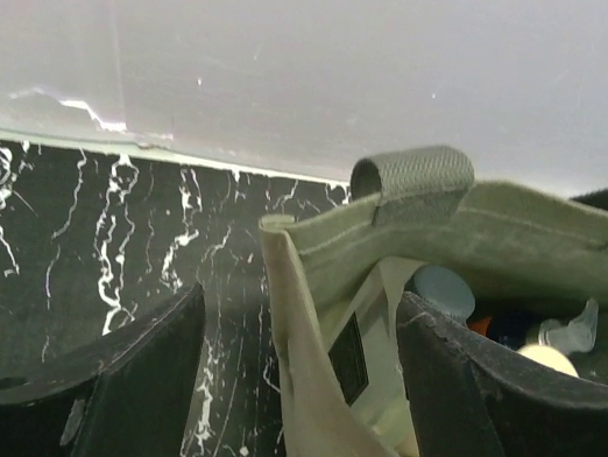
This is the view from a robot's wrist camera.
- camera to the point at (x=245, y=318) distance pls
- approx. 40.6 centimeters
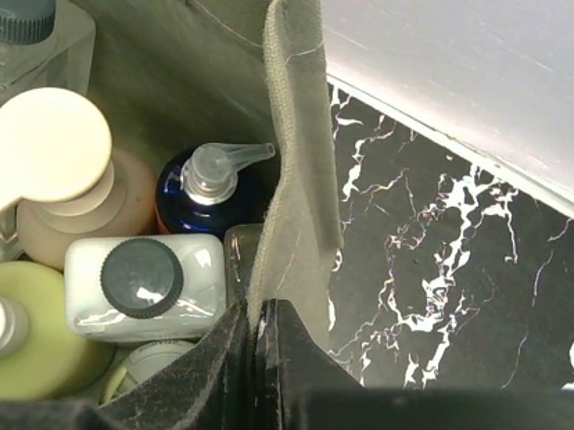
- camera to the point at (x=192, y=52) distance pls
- approx. 22.6 centimeters
